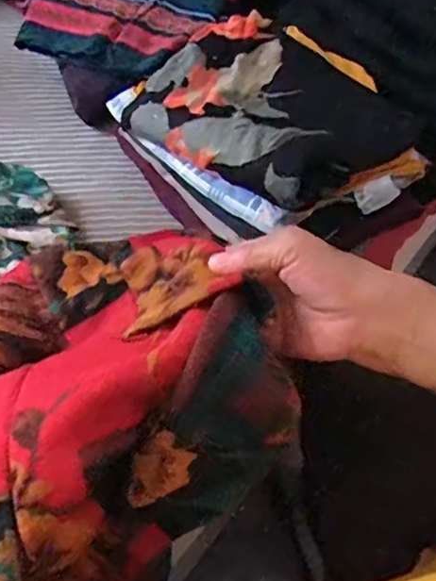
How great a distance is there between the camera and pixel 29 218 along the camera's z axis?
1.797 ft

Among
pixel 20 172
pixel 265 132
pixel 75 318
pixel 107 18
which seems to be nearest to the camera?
pixel 75 318

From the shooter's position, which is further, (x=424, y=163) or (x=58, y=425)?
(x=424, y=163)

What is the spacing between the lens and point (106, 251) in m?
0.50

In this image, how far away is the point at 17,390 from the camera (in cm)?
36.2

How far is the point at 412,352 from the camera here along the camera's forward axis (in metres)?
0.38

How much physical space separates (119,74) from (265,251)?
355mm

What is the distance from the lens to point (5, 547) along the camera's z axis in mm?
329

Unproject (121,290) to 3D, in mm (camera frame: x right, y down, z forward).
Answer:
(-71, -1, 455)

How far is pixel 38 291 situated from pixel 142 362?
0.493ft

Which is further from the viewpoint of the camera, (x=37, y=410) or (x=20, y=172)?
(x=20, y=172)

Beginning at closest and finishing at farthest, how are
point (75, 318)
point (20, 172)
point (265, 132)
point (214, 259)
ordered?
point (214, 259), point (75, 318), point (265, 132), point (20, 172)

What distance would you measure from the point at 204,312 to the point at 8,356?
0.15 metres

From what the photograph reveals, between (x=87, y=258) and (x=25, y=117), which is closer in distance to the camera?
(x=87, y=258)

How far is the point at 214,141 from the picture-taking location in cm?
52.7

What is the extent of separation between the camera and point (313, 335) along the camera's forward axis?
40.0 cm

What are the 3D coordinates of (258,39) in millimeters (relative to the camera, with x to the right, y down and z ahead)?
(39, -243, 587)

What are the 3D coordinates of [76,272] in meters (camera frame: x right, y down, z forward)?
(-0.110, -0.015, 0.482)

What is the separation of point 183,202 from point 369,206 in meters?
0.17

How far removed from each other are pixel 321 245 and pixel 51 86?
45.2cm

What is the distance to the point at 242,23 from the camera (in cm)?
58.4

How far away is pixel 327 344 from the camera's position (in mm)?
397

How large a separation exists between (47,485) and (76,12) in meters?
0.52
